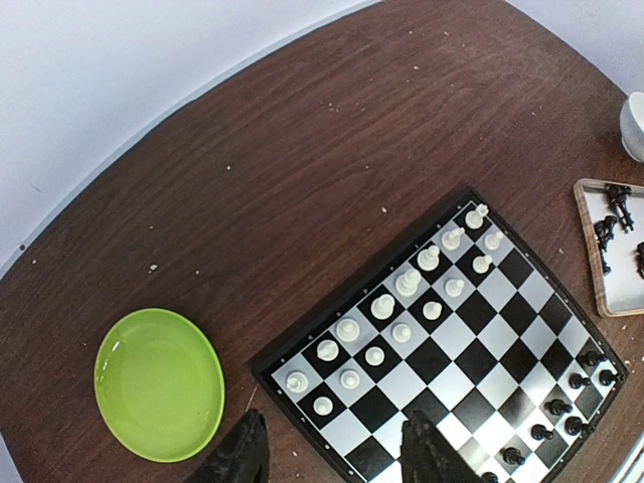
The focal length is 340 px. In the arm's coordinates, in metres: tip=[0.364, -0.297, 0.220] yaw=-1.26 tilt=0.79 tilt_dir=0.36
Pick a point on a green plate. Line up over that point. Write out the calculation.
Green plate: pixel (157, 369)
Going straight down, the gripper lands at: (345, 393)
Offset right in the image ≈ -0.186 m
Offset up in the image ≈ 0.009 m
Image right, in the arm's axes = (cos(yaw), sin(yaw)) = (cos(-1.26), sin(-1.26)) = (0.306, -0.952)
Image up, in the arm's axes = (-sin(yaw), cos(yaw)) = (0.952, 0.306)
Move = offset right * image right + offset up * image up = -0.186 * (0.306, -0.952) + 0.009 * (0.952, 0.306) = (-0.048, 0.180) m
Target = tip + move = (0.364, -0.297) + (-0.048, 0.180) = (0.316, -0.117) m
Length of the move = sqrt((-0.048)^2 + 0.180^2) = 0.186 m
Lined up before the move (within 0.02 m)? 0.186 >= 0.02, so no
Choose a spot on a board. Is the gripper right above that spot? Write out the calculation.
Board: pixel (481, 367)
Going straight down, the gripper lands at: (345, 393)
Offset right in the image ≈ 0.122 m
Offset up in the image ≈ 0.016 m
Image right, in the arm's axes = (cos(yaw), sin(yaw)) = (cos(-1.26), sin(-1.26)) = (0.306, -0.952)
Image up, in the arm's axes = (-sin(yaw), cos(yaw)) = (0.952, 0.306)
Move = offset right * image right + offset up * image up = 0.122 * (0.306, -0.952) + 0.016 * (0.952, 0.306) = (0.053, -0.111) m
Target = tip + move = (0.364, -0.297) + (0.053, -0.111) = (0.417, -0.408) m
Length of the move = sqrt(0.053^2 + (-0.111)^2) = 0.123 m
Lined up (within 0.02 m)? 0.123 >= 0.02, so no
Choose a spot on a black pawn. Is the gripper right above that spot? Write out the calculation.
Black pawn: pixel (539, 433)
Going straight down, the gripper lands at: (345, 393)
Offset right in the image ≈ 0.180 m
Offset up in the image ≈ -0.054 m
Image right, in the arm's axes = (cos(yaw), sin(yaw)) = (cos(-1.26), sin(-1.26)) = (0.306, -0.952)
Image up, in the arm's axes = (-sin(yaw), cos(yaw)) = (0.952, 0.306)
Move = offset right * image right + offset up * image up = 0.180 * (0.306, -0.952) + (-0.054) * (0.952, 0.306) = (0.004, -0.188) m
Target = tip + move = (0.364, -0.297) + (0.004, -0.188) = (0.368, -0.485) m
Length of the move = sqrt(0.004^2 + (-0.188)^2) = 0.188 m
Lined up (within 0.02 m)? 0.188 >= 0.02, so no
